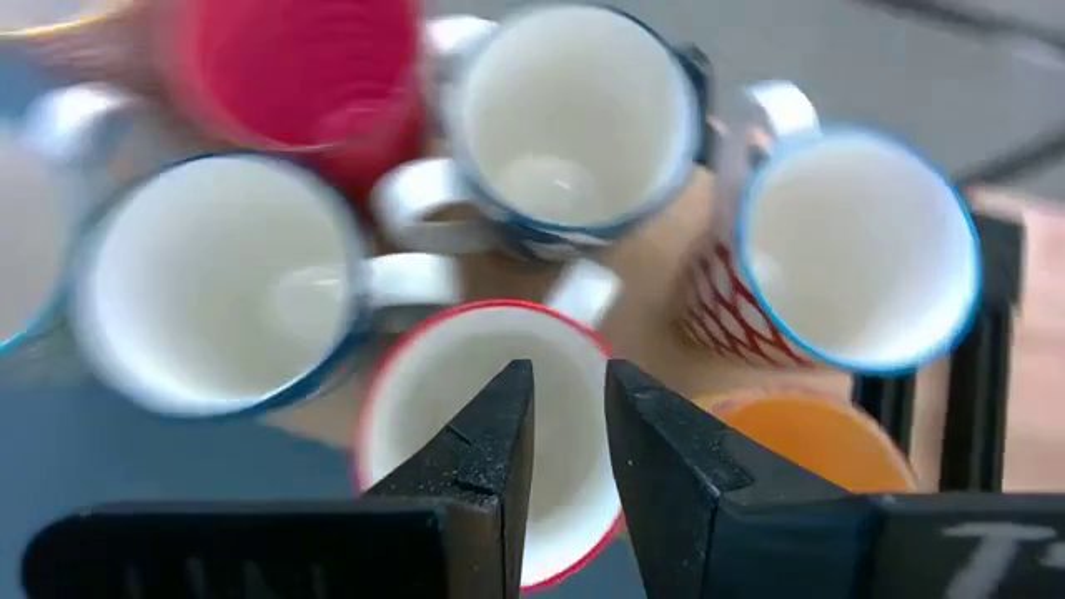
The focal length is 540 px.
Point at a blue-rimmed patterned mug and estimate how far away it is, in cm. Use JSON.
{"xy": [574, 102], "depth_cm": 20.6}
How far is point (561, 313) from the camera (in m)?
0.187
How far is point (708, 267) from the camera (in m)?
0.203
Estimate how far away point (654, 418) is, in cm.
7.8
